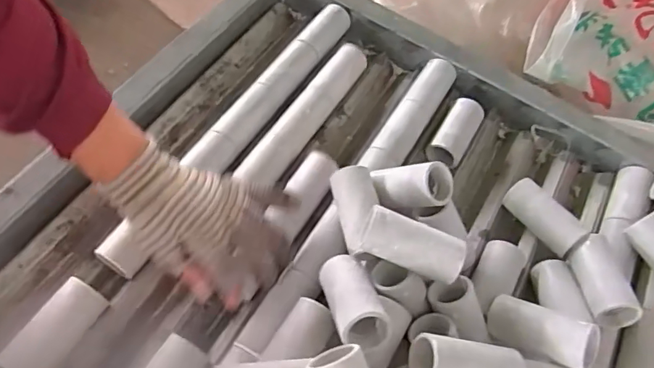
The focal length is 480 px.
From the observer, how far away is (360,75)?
0.597 metres

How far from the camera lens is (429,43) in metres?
0.613

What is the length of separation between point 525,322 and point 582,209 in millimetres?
215

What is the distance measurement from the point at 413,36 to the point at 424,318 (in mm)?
364

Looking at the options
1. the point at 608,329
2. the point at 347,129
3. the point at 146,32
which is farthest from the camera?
the point at 146,32

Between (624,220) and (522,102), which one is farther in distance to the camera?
(522,102)

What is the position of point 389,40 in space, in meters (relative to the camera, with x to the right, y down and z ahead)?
(0.081, -0.186, 0.628)

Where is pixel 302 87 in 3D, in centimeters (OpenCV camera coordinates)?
(-2.8, -11.2, 56.4)

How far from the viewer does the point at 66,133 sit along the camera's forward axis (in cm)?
35.0

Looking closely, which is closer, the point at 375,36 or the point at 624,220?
the point at 624,220

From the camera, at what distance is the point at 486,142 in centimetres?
58.6

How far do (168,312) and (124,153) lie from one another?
0.152 metres

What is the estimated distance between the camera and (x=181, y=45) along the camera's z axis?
55.3 centimetres

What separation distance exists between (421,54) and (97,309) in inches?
18.30

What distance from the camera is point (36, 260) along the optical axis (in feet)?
1.482

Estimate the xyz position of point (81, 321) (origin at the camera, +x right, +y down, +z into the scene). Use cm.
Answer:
(-21.4, 11.9, 42.0)

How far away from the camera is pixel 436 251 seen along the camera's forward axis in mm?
389

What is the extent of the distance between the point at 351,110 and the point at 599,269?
0.312 metres

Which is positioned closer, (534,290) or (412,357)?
(412,357)

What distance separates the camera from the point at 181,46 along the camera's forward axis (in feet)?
1.814

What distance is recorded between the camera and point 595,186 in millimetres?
575

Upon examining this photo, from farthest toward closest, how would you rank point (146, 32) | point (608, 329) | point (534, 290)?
point (146, 32), point (534, 290), point (608, 329)

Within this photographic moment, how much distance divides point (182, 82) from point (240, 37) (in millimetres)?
96
